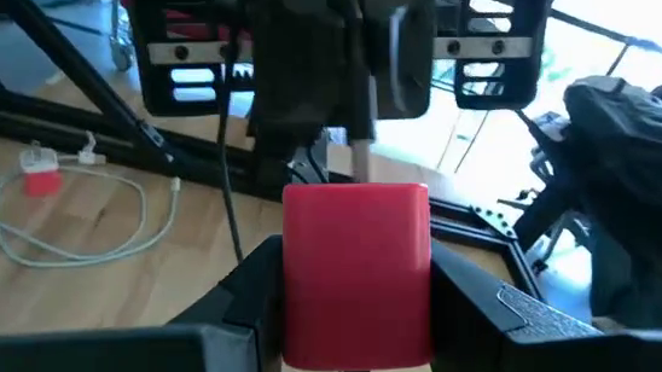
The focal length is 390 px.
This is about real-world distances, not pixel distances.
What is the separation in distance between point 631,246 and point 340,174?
0.686 meters

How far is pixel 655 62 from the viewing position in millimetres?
3008

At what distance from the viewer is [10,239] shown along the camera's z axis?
363 mm

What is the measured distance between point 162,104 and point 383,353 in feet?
0.512

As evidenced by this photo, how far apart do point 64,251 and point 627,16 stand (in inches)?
148.29

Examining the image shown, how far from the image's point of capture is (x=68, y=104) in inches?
20.23

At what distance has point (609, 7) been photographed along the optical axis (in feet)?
9.629

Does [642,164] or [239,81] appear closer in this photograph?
[239,81]

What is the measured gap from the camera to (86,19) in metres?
2.223

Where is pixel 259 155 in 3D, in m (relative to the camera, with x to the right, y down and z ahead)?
(-0.092, -0.039, 0.500)

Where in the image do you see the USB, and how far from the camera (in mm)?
(355, 271), 84 mm

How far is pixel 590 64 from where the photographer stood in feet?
10.264

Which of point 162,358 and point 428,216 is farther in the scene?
point 428,216

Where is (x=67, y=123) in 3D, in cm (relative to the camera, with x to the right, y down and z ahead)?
(-33.6, -7.9, 48.9)

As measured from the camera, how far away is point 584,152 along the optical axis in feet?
3.420

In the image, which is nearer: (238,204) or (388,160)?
(238,204)

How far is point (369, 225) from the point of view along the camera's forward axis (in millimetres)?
85

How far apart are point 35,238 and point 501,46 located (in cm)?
42.7
